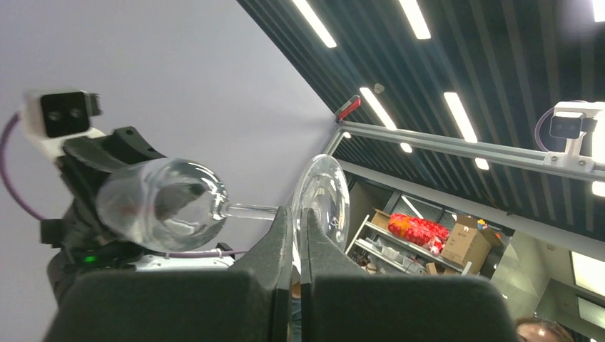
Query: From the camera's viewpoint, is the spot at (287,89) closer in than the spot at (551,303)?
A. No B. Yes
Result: B
